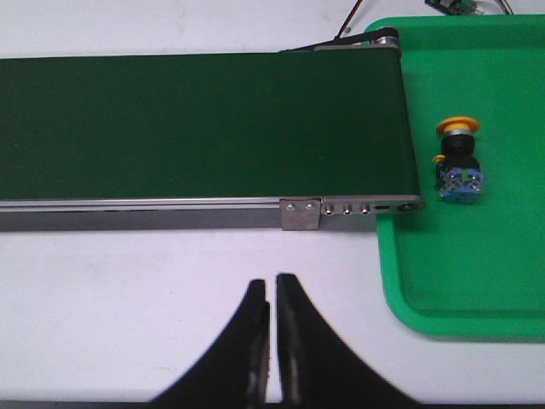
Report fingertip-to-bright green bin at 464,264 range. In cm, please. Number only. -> 29.8
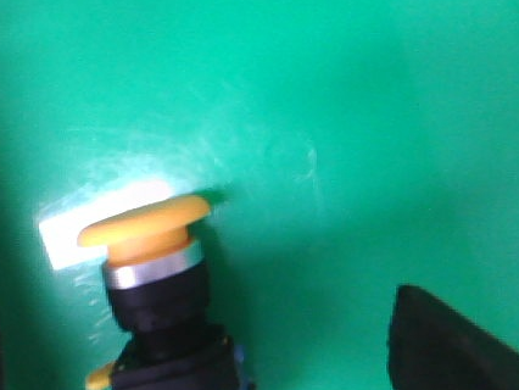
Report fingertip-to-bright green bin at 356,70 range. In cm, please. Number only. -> 10.8
